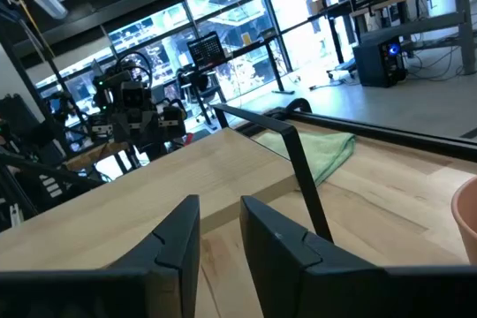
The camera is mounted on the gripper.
Align with the terracotta cup at pixel x=468, y=197: left or right?
right

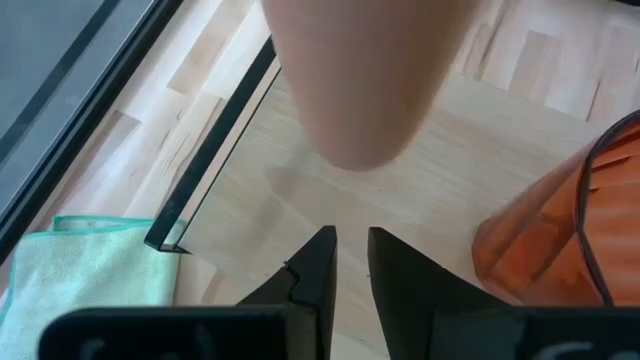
Align with the green cloth at pixel x=85, y=265: left or right?
left

